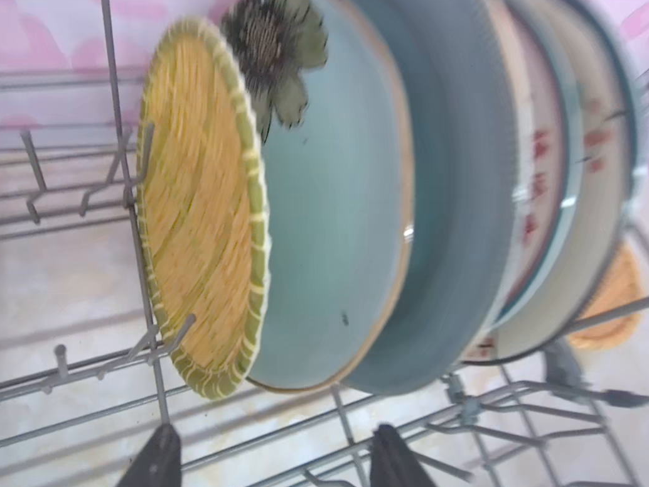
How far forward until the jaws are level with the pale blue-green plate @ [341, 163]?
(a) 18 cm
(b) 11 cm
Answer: b
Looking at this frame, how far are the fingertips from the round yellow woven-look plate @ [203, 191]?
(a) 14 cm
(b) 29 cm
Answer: a
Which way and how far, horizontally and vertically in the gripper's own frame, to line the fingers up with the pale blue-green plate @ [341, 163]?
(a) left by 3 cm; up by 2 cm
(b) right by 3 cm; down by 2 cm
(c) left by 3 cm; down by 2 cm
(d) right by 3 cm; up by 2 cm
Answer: d
